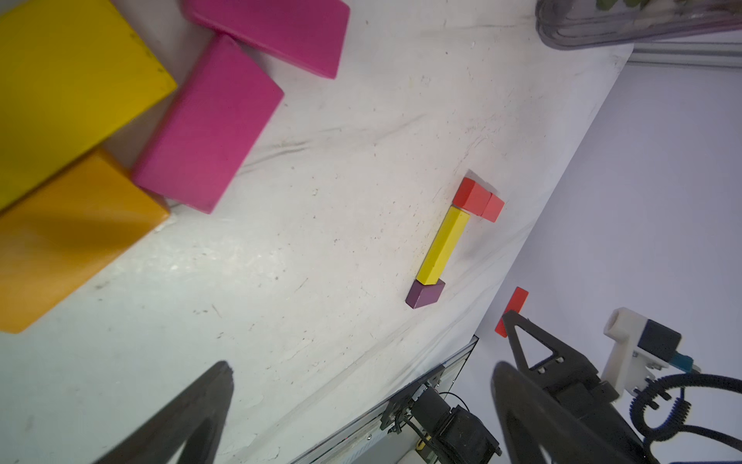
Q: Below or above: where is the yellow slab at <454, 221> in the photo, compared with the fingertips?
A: Above.
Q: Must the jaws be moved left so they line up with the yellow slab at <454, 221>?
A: No.
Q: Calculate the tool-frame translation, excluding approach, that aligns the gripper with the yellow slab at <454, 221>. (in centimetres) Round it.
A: Right: 10 centimetres, down: 3 centimetres.
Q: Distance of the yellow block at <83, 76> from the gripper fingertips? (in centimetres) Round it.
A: 12 centimetres.
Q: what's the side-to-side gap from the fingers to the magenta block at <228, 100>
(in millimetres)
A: Left: 53 millimetres.
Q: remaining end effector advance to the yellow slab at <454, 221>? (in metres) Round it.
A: 0.20 metres.
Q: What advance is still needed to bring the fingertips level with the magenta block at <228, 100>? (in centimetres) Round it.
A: 5 centimetres.
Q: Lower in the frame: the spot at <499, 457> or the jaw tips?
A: The spot at <499, 457>.
